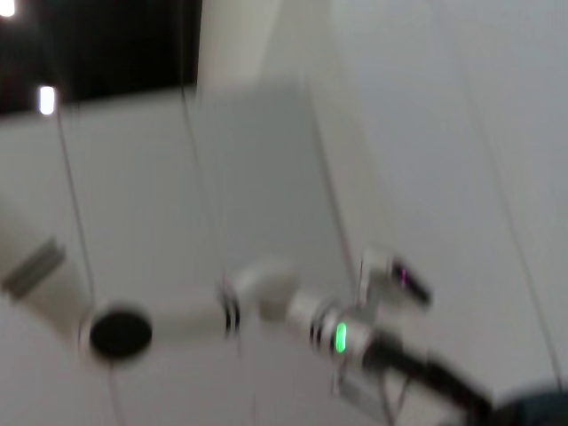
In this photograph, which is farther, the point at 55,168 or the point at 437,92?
the point at 55,168

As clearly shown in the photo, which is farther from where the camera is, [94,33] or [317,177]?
[94,33]

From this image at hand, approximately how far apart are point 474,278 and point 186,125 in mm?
964

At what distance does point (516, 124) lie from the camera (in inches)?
25.77

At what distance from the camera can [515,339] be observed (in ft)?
2.435

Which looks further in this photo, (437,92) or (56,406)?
(56,406)

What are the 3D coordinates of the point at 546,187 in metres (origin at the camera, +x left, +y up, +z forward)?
(-0.298, 0.032, 0.632)

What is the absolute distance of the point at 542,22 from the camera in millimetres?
587

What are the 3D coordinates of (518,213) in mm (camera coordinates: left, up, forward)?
(-289, 2, 684)

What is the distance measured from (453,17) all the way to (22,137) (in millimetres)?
1261

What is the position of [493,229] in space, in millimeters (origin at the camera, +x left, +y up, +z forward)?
(-278, -20, 736)

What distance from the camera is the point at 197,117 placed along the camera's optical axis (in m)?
1.501

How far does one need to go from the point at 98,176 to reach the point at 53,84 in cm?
302.2

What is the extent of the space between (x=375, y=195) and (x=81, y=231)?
0.848 meters

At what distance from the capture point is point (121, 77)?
422.1 cm

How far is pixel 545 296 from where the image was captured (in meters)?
0.670

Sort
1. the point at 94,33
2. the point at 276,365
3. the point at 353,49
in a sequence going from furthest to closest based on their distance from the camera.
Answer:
the point at 94,33, the point at 276,365, the point at 353,49

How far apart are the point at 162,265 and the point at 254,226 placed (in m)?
0.268

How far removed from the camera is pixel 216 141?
58.75 inches

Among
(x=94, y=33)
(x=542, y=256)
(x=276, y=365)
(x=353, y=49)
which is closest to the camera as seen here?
(x=542, y=256)

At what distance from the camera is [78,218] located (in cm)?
148.7

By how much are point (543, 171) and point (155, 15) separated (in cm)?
407.7

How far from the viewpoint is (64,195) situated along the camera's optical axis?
150.2 cm
